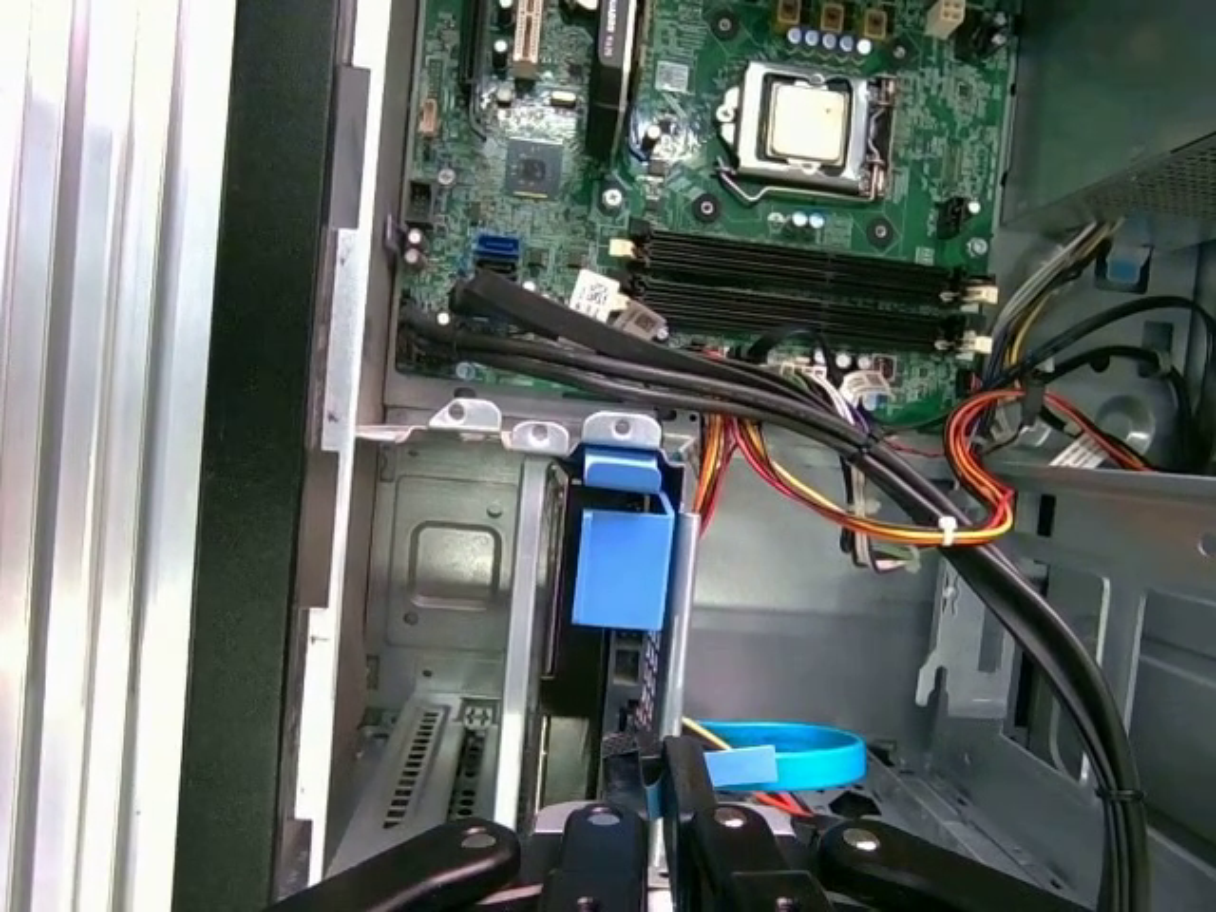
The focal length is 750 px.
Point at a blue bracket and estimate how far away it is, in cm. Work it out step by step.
Location: (622, 578)
Opposite edges: (619, 627), (632, 450)
Span in pixels = √((632 - 619)² + (627 - 450)²) = 177 px
Real span ≈ 3.9 cm
Depth = focal length · real span / span in pixels = 750 · 3.9 / 177 = 16.5 cm
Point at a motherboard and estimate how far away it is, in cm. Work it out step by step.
Location: (745, 170)
Opposite edges: (408, 163), (995, 215)
Span in pixels = √((995 - 408)² + (215 - 163)²) = 589 px
Real span ≈ 24.6 cm
Depth = focal length · real span / span in pixels = 750 · 24.6 / 589 = 31.3 cm
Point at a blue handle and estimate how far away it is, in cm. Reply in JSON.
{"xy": [817, 759], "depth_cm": 17.3}
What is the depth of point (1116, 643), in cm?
23.3
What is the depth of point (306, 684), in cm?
15.2
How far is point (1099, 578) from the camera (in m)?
0.267
